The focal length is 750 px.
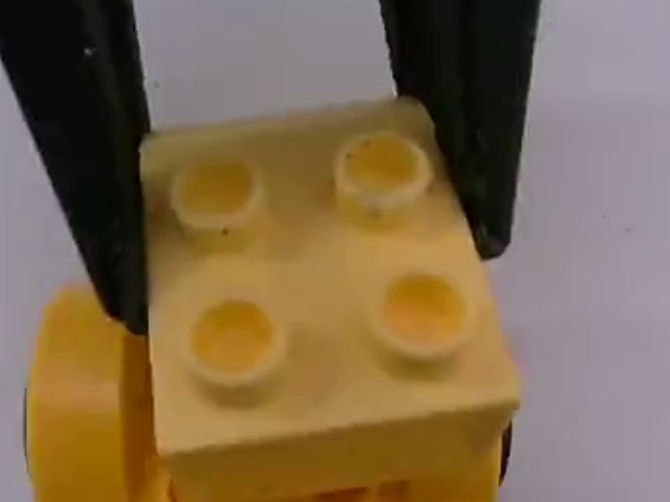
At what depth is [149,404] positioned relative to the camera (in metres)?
0.090

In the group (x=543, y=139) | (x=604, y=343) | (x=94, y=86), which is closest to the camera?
(x=94, y=86)

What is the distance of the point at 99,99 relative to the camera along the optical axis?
0.064 metres

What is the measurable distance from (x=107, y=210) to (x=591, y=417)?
0.083 metres

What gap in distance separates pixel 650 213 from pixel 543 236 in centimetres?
2.2

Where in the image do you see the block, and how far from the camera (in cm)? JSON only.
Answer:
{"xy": [324, 295], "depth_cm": 7.0}

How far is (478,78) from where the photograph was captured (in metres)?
0.071

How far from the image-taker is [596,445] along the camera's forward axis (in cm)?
11.3

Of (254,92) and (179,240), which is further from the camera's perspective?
(254,92)

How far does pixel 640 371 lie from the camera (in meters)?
0.123

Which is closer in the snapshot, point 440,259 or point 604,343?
point 440,259

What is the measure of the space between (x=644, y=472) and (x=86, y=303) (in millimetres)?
83

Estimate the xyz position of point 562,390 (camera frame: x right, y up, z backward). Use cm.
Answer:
(3.6, -2.2, -12.0)

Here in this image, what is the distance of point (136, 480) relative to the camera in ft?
0.275

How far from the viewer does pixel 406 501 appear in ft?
0.273

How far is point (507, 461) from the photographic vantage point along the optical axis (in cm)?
10.3

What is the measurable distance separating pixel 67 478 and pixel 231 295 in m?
0.032

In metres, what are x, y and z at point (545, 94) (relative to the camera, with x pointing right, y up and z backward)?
(0.046, 0.034, -0.170)
